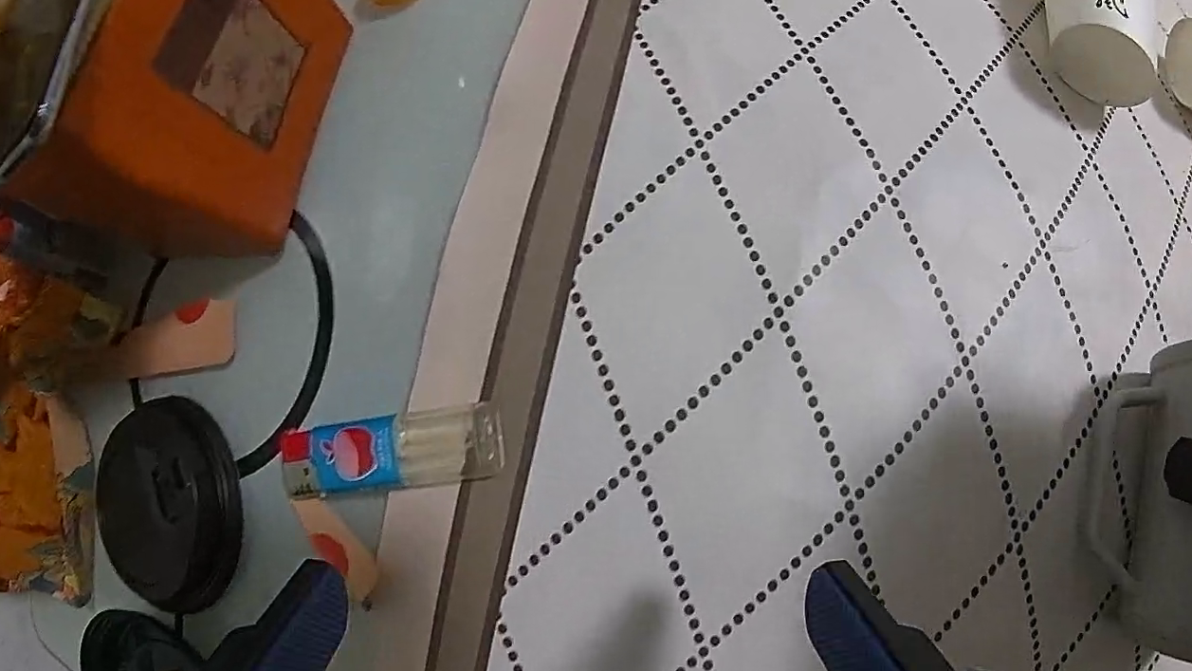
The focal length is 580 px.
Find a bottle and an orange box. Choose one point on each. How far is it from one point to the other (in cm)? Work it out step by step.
Bottle: pixel (438, 444), depth ≈ 18.3 cm
Orange box: pixel (180, 140), depth ≈ 14.1 cm
Gap across the image ≈ 12.6 cm
Depth gap = 18.3 - 14.1 = 4.2 cm
Total distance = √(gap across the image² + depth gap²) = √(12.6² + 4.2²) = 13.3 cm
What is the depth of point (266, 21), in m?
0.16
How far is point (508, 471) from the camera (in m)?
0.18
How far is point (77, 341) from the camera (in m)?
0.19
